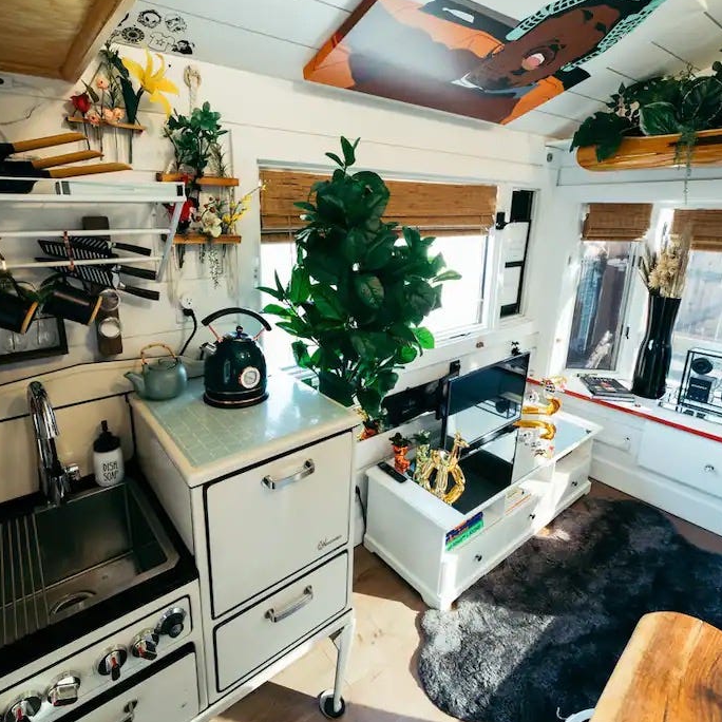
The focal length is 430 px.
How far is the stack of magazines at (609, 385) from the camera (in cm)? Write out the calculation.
Edge pixels: (578, 374), (633, 399)
Real span ≈ 41.7 cm
Span in the image = √((633 - 578)² + (399 - 374)²) = 60 px
Distance = focal length · real span / span in the image = 430 · 41.7 / 60 = 298.9 cm
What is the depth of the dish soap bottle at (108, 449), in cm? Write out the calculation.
Edge pixels: (105, 420), (110, 486)
Real span ≈ 20.5 cm
Span in the image = √((110 - 105)² + (486 - 420)²) = 66 px
Distance = focal length · real span / span in the image = 430 · 20.5 / 66 = 133.6 cm
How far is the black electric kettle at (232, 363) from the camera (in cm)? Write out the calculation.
Edge pixels: (236, 307), (236, 407)
Real span ≈ 30.1 cm
Span in the image = 407 - 307 = 100 px
Distance = focal length · real span / span in the image = 430 · 30.1 / 100 = 129.4 cm
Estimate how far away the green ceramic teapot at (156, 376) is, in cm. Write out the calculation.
Edge pixels: (125, 374), (187, 373)
Real span ≈ 19.2 cm
Span in the image = √((187 - 125)² + (374 - 373)²) = 62 px
Distance = focal length · real span / span in the image = 430 · 19.2 / 62 = 133.2 cm
